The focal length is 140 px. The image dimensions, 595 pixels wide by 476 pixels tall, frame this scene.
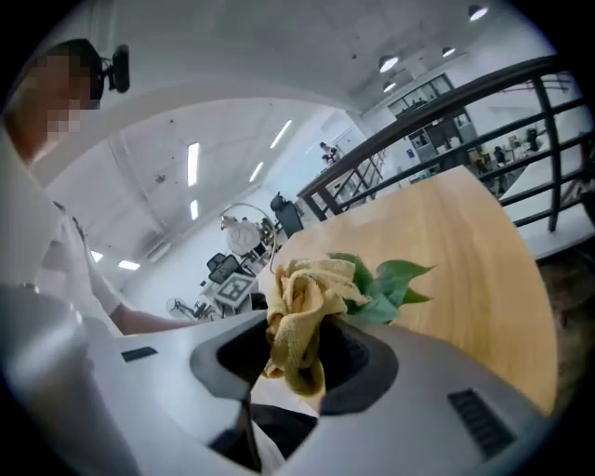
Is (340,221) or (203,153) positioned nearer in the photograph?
(340,221)

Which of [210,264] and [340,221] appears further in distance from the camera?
[210,264]

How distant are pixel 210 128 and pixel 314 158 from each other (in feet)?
11.492

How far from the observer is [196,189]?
374.4 centimetres

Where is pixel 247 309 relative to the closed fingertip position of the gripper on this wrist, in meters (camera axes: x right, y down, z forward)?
(-0.069, 0.052, 0.091)

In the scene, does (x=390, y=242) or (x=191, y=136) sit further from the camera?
(x=191, y=136)

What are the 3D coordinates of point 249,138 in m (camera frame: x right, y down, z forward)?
(-1.404, -3.022, 3.523)

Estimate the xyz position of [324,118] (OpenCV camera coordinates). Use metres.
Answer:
(0.907, -3.997, 3.699)

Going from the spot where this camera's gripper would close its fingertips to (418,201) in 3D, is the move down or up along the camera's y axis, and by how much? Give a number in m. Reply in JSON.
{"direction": "up", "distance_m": 0.189}

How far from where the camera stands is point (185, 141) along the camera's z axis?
209.2 centimetres

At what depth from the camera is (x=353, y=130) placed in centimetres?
359.0

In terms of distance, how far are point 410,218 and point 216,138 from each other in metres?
3.999

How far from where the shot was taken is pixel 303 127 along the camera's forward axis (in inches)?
163.92

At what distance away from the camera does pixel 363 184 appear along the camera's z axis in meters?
1.842

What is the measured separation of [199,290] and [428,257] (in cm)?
549.4

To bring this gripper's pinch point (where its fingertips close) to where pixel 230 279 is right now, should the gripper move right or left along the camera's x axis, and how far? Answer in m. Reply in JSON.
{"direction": "left", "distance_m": 0.121}

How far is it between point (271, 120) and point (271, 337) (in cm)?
488.8

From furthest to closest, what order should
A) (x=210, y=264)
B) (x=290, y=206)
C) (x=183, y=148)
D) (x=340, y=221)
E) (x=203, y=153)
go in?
(x=203, y=153), (x=183, y=148), (x=210, y=264), (x=290, y=206), (x=340, y=221)

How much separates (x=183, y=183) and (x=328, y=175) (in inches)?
165.94

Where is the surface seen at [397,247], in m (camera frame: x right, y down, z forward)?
(0.258, 0.018, 0.318)

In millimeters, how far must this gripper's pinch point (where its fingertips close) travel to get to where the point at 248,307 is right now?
125

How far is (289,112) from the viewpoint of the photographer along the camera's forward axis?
343.7 centimetres

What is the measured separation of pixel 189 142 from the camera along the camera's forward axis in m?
2.182

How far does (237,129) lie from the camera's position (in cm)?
287.3

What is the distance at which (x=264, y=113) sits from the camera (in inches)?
115.50

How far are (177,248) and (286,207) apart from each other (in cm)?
481.2

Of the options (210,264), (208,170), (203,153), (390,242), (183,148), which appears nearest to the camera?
(390,242)
